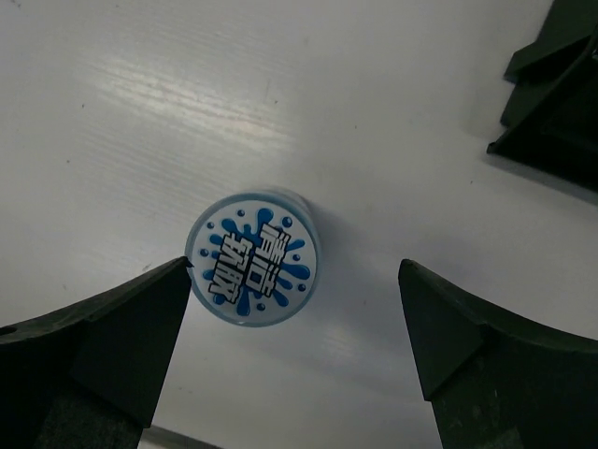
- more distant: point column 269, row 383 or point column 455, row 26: point column 269, row 383
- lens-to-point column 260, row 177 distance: 231 mm
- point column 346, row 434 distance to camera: 257 mm
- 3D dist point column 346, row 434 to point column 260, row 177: 189 mm
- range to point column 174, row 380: 252 mm
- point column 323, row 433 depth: 257 mm
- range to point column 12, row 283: 243 mm
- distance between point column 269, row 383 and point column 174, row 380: 66 mm
